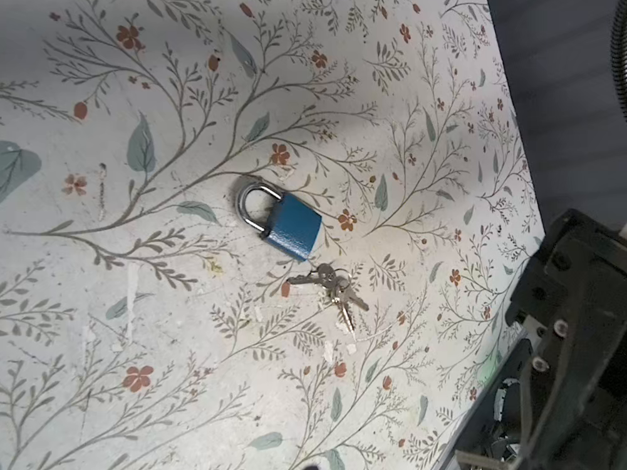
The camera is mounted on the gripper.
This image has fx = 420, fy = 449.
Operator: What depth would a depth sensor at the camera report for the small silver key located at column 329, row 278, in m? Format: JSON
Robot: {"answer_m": 0.346}
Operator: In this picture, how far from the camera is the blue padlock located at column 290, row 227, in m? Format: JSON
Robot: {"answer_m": 0.316}
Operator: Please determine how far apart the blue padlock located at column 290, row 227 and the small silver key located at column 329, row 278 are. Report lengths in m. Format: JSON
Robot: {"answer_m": 0.055}
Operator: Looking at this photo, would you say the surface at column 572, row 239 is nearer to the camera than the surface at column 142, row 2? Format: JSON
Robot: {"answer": true}
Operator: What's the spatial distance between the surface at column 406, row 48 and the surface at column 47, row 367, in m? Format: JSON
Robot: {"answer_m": 0.377}
